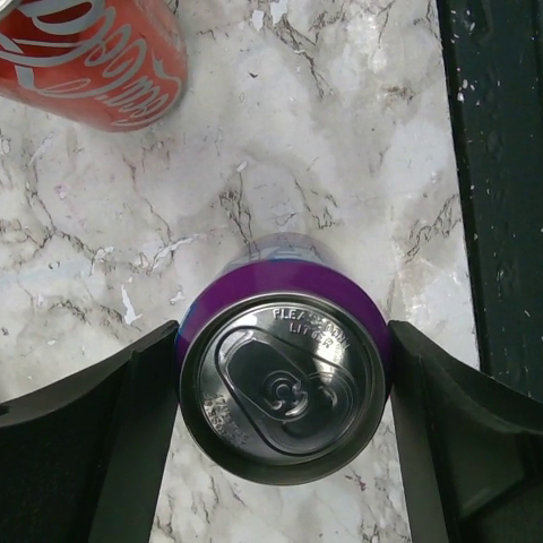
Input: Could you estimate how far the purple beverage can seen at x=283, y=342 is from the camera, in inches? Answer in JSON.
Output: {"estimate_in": 4.4}
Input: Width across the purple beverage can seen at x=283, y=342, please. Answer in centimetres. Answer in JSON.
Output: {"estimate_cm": 6.1}
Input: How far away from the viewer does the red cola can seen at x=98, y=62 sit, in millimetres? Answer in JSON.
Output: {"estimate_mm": 129}
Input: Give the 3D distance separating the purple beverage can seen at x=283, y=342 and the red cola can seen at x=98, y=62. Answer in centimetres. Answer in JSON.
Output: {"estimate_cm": 9.8}
